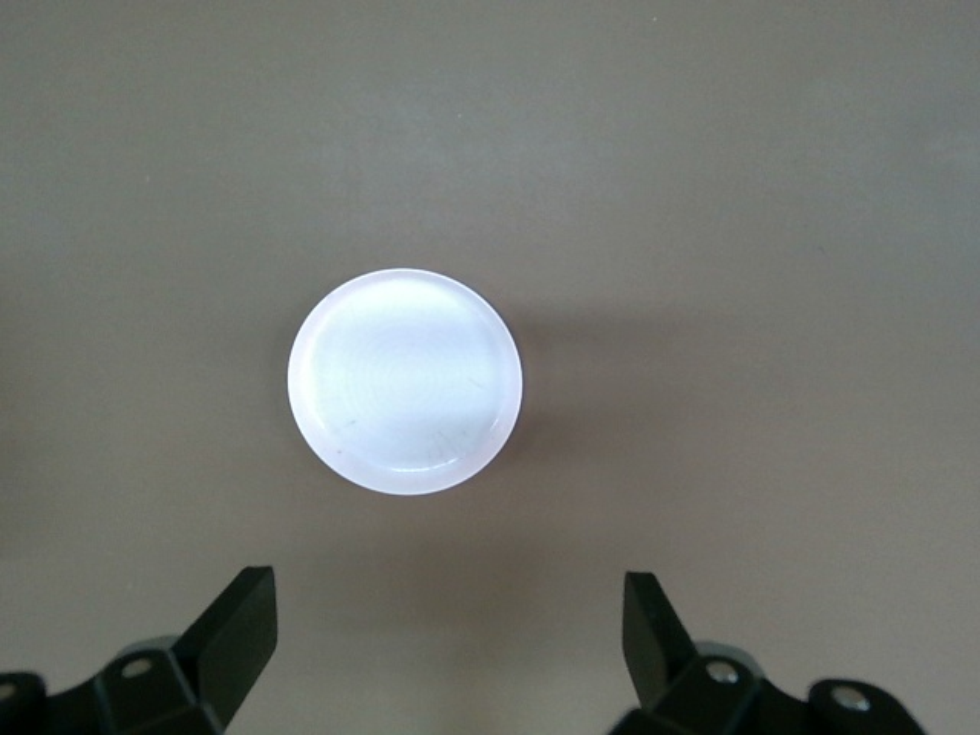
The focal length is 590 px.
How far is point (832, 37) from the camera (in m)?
0.444
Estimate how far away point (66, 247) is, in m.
0.458
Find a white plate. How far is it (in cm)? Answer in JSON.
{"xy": [403, 360], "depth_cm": 48.5}
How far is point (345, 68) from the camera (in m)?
0.437
